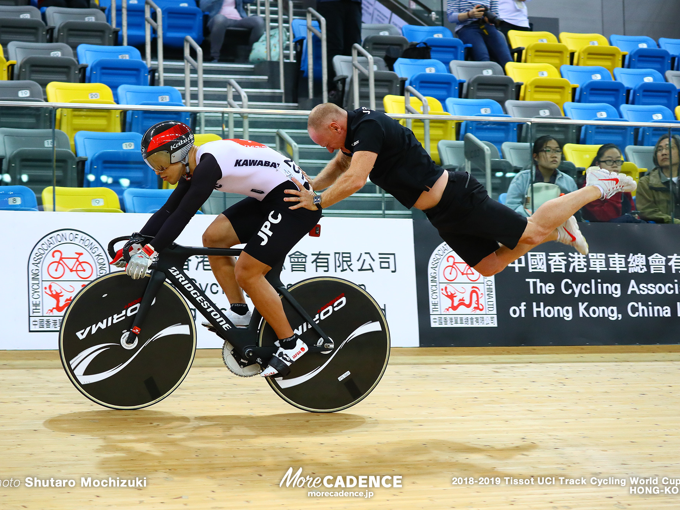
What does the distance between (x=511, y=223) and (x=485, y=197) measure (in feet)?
0.67

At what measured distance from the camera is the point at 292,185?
3.68 metres

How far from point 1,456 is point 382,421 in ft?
5.85

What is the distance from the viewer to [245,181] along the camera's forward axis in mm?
3632

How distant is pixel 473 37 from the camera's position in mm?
10786

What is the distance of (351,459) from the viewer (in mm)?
3004

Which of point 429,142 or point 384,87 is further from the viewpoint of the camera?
point 384,87

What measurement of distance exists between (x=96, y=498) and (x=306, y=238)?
152 inches

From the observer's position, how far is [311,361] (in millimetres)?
3851

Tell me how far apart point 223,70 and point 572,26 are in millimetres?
7509

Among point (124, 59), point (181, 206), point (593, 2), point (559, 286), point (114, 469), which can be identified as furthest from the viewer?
point (593, 2)

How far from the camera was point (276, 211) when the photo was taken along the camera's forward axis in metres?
3.66

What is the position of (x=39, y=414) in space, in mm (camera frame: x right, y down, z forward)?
(-1558, 828, 3754)

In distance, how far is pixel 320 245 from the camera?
619cm

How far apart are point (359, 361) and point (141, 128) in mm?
3267

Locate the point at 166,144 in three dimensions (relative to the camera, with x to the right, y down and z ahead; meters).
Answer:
(-0.83, -0.53, 3.49)

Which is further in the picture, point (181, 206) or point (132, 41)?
point (132, 41)

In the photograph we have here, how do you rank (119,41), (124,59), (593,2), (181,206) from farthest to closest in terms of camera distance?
(593,2) > (119,41) > (124,59) > (181,206)

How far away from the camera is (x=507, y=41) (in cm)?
1188

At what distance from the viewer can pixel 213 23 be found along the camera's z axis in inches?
404

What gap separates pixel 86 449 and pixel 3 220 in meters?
3.21

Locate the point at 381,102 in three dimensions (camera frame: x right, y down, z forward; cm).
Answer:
(54, -196, 932)

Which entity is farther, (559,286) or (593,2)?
(593,2)
